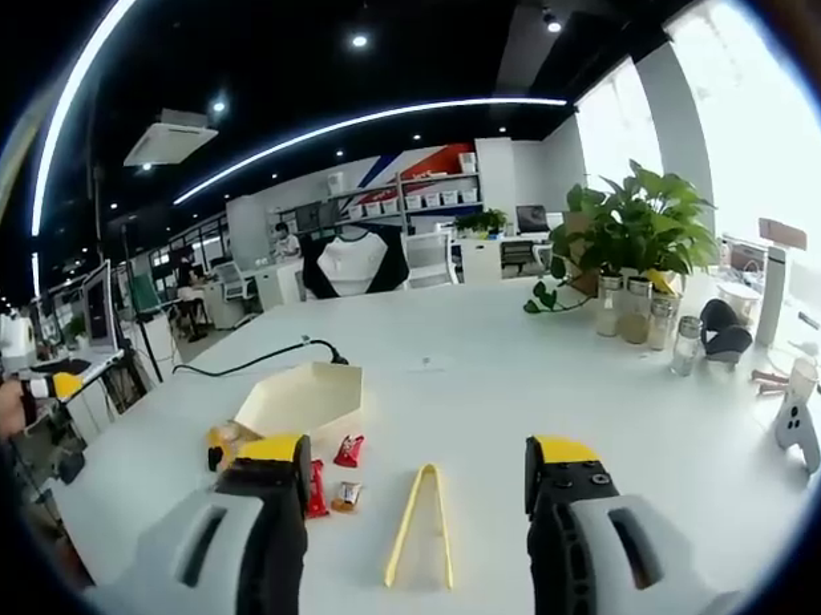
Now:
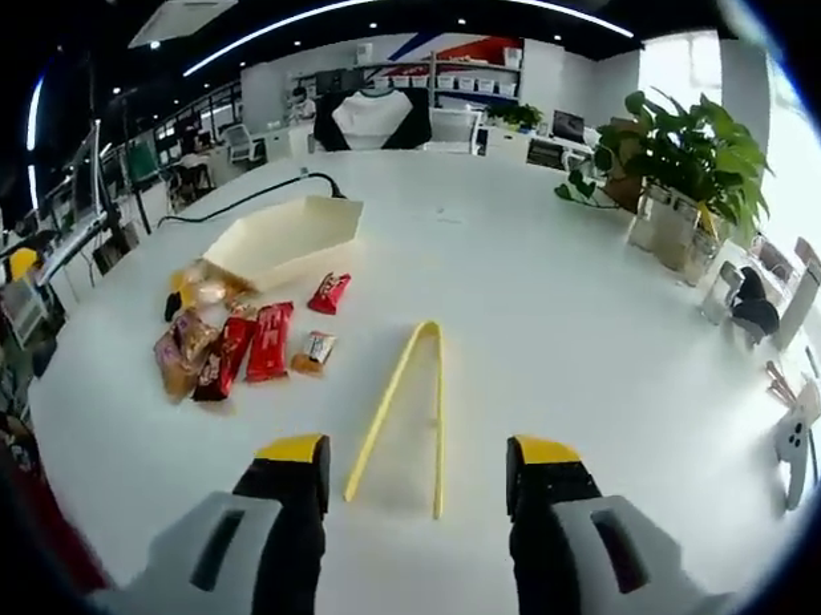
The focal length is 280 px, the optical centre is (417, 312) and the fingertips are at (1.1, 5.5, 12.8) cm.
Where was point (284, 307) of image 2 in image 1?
[316, 465]
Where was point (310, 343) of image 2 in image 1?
[342, 490]
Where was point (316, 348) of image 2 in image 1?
[348, 494]
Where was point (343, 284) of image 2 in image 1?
[359, 444]
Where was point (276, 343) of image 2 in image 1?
[316, 492]
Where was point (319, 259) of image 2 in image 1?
[336, 425]
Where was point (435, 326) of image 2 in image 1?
[432, 466]
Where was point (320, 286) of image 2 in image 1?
[341, 447]
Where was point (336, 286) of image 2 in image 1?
[354, 445]
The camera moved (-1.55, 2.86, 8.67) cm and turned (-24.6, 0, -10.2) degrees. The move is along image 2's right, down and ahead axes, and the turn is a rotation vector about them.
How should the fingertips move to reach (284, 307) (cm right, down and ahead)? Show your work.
Same point in image 1: (316, 465)
Lens distortion: too large to triangulate
Estimated depth ≈ 23.0 cm
Right of the camera ≈ -11.8 cm
Down from the camera ≈ -0.5 cm
Offset = (right, down, depth) - fingertips = (-11.8, -0.5, 23.0) - (1.1, 5.5, 12.8) = (-12.9, -6.0, 10.2) cm
Between the fingers? no
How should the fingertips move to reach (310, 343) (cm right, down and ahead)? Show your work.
Same point in image 1: (342, 490)
Lens distortion: too large to triangulate
Estimated depth ≈ 19.7 cm
Right of the camera ≈ -8.0 cm
Down from the camera ≈ 2.3 cm
Offset = (right, down, depth) - fingertips = (-8.0, 2.3, 19.7) - (1.1, 5.5, 12.8) = (-9.1, -3.2, 6.9) cm
Between the fingers? no
